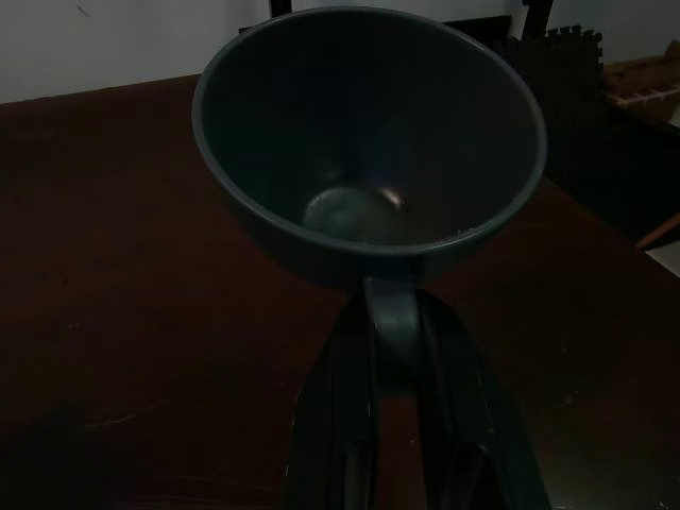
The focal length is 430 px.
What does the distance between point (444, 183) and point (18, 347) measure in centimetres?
26.4

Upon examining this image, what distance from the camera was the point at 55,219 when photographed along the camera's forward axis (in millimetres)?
352

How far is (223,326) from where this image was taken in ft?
0.857

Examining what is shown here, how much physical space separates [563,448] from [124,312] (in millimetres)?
259

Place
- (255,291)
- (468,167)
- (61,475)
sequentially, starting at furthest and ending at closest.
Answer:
(255,291) → (61,475) → (468,167)

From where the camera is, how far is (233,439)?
20.9 cm

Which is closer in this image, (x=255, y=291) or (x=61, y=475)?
(x=61, y=475)

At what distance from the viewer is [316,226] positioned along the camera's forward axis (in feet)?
0.516

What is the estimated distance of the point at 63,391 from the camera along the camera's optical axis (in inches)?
9.13

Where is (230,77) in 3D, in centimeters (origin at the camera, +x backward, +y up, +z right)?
(-11.1, 4.5, -2.8)

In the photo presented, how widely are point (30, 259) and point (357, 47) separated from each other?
30.3cm

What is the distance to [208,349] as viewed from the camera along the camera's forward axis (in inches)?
9.82

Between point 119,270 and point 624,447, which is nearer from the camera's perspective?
point 624,447

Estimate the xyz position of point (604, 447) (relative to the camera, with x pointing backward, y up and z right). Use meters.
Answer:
(-0.201, -0.093, 0.127)

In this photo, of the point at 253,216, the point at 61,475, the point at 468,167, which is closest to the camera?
the point at 253,216

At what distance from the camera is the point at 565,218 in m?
0.329

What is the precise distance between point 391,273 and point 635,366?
0.699ft

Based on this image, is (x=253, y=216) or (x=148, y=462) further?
(x=148, y=462)

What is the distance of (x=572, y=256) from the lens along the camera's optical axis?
0.298m

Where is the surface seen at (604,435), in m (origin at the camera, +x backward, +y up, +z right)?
(-0.206, -0.089, 0.130)

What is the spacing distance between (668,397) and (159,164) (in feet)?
1.396

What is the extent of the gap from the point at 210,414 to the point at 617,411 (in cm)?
20.6

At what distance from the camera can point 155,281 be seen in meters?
0.293
